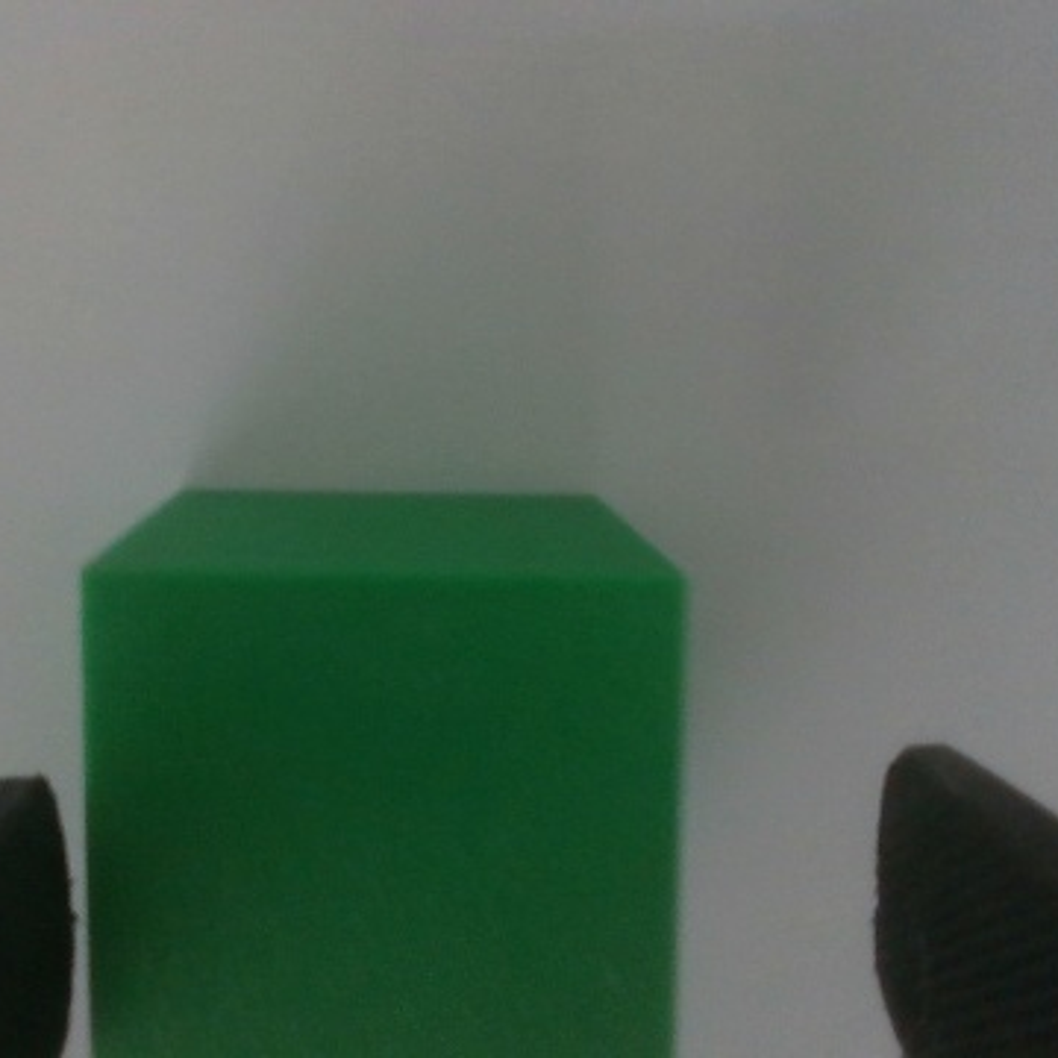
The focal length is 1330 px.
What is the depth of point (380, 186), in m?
0.162
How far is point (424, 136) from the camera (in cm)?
16.2
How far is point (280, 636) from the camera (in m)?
0.112
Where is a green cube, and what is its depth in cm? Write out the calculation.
Position in the image: (386, 771)
Endpoints: (86, 774), (680, 774)
Span in the image = 680 - 86 = 594 px
Physical span ≈ 5.2 cm
Depth = focal length · physical span / span in the image = 1330 · 5.2 / 594 = 11.6 cm
